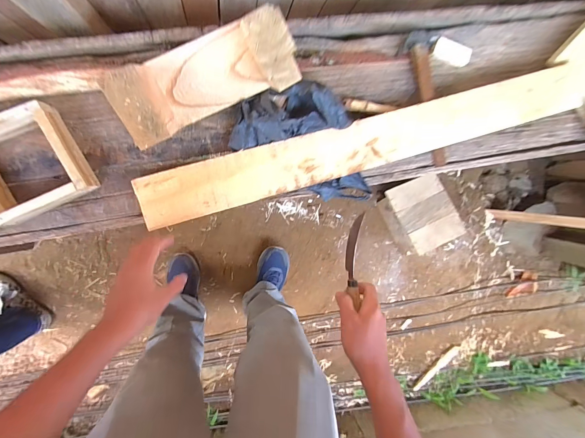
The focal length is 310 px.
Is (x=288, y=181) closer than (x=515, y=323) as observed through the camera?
Yes

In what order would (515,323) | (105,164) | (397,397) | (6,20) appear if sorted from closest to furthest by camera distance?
(397,397) < (105,164) < (6,20) < (515,323)

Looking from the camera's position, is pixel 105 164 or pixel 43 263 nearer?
pixel 105 164

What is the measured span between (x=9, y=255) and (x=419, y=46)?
1.486 meters

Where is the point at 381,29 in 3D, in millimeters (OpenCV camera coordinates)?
(184, -393, 635)

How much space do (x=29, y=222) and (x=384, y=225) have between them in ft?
3.731

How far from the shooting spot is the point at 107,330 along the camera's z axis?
0.400m

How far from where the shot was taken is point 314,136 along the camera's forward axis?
60.3cm

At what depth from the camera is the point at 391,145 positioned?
62.5 centimetres

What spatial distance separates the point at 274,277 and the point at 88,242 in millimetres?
721

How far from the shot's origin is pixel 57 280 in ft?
3.933

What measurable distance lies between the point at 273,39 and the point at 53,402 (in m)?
0.519

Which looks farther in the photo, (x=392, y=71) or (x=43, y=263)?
(x=43, y=263)

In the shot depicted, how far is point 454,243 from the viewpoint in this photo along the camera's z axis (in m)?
1.341

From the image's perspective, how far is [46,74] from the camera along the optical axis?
0.501m

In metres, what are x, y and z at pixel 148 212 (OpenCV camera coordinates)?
(-0.263, -0.012, 0.563)

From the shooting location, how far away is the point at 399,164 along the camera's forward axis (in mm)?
699

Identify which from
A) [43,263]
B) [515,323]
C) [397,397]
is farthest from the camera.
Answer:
[515,323]

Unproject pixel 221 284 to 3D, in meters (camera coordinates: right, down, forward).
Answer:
(-0.277, 0.252, 1.231)

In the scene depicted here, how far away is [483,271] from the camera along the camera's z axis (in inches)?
59.65

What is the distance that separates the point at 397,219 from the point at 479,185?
0.519m

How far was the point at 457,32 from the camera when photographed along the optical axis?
678mm

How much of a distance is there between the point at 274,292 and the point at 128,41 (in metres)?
0.836
